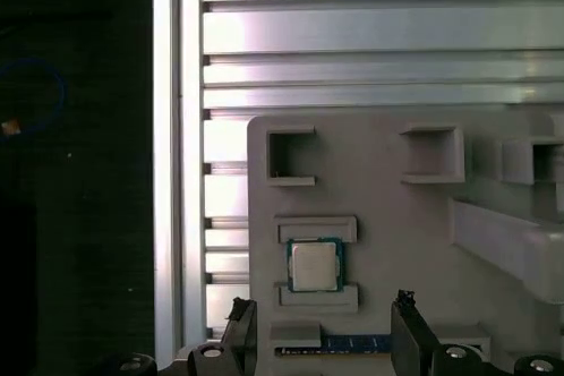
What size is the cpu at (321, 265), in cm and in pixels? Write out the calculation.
True size ≈ 3.7 cm
Edges: (288, 265), (342, 265)
Size in pixels = 342 − 288 = 54 px
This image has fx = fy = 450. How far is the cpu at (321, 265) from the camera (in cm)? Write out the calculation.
Depth = focal length × true size / size in pixels = 450 × 3.7 / 54 = 30.8 cm
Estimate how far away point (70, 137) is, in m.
1.200
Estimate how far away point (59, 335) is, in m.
1.177
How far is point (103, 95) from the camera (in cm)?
120.4
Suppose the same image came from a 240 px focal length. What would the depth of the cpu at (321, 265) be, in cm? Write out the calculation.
Depth = focal length × true size / size in pixels = 240 × 3.7 / 54 = 16.4 cm
